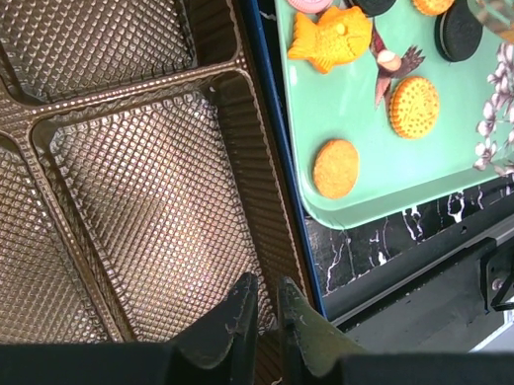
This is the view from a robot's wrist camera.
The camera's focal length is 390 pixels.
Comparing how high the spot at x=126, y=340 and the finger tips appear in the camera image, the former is lower.
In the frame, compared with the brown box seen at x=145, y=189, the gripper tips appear lower.
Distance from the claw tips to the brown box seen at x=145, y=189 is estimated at 10.3 centimetres.
